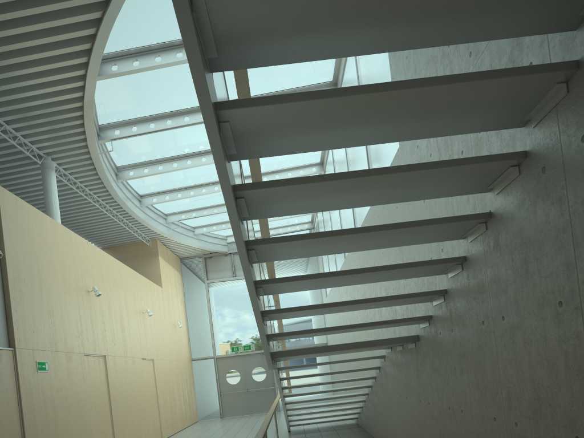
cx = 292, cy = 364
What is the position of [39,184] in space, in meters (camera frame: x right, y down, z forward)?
(-4.67, -3.32, 8.96)

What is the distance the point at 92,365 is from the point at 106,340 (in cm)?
85

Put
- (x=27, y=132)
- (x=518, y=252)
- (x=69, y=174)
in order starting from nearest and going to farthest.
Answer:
1. (x=518, y=252)
2. (x=27, y=132)
3. (x=69, y=174)

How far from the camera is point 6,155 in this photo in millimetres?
7664

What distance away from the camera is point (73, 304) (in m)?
7.84

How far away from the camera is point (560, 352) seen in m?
2.38

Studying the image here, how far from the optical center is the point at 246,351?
1675 centimetres

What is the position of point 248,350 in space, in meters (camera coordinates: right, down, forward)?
(-1.48, -0.47, 16.69)

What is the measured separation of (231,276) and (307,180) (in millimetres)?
14672

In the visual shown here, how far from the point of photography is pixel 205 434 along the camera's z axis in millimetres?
12254

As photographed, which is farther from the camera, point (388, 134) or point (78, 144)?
point (78, 144)

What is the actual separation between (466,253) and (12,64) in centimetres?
577

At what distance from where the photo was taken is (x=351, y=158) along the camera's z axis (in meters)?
7.86

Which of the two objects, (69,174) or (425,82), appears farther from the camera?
(69,174)

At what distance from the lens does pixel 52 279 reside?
23.7ft

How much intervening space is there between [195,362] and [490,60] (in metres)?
14.8

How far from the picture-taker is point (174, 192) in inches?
460

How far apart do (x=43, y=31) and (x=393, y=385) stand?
18.9 feet

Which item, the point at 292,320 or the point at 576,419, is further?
the point at 292,320

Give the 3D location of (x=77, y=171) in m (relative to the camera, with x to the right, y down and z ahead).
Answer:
(-3.87, -3.48, 8.74)

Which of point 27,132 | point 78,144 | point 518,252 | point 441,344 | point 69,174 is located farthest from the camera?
point 69,174

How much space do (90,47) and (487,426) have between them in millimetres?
5920

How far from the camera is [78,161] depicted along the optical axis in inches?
327
